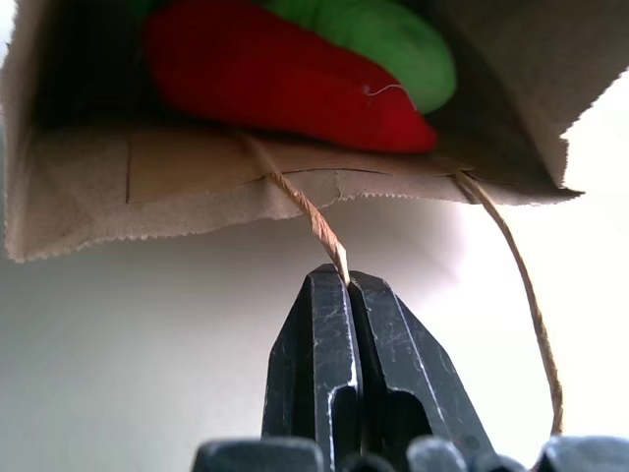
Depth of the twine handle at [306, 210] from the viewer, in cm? 9.7 cm
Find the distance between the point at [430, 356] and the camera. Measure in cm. 6.4 cm
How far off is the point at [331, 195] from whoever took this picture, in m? 0.113 m
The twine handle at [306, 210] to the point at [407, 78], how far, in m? 0.085 m
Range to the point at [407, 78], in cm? 14.9 cm
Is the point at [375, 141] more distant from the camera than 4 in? yes
